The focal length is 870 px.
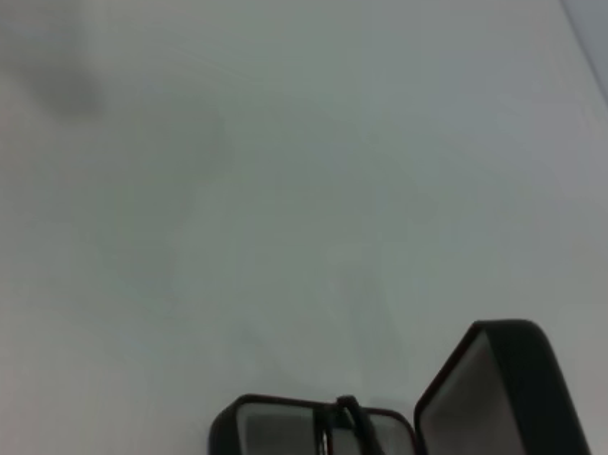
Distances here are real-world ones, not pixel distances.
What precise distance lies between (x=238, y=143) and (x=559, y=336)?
0.171 meters

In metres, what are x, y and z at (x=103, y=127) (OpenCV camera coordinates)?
(-0.071, -0.035, 0.307)

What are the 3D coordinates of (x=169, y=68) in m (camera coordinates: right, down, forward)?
(-0.053, -0.062, 0.342)

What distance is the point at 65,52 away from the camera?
1.034 feet

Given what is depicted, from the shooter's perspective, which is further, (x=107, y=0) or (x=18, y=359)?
(x=107, y=0)

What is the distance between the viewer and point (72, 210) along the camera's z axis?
0.921ft

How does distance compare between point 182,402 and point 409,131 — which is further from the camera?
point 409,131

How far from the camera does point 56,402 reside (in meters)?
0.245

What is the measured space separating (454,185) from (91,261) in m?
0.197

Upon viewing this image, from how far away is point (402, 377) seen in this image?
324 millimetres

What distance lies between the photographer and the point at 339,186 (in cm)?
36.3

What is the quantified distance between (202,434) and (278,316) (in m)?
0.057

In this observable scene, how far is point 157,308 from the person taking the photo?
0.280 m

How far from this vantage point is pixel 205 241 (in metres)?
0.305

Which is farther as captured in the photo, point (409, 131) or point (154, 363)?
point (409, 131)

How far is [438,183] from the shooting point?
1.331 feet

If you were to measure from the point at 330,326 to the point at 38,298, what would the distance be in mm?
109

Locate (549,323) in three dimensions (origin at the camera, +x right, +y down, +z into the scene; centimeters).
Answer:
(11.0, 4.3, 39.7)

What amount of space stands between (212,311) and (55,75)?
0.101 metres

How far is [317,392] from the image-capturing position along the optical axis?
11.74 inches

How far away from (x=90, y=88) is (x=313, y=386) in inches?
5.22
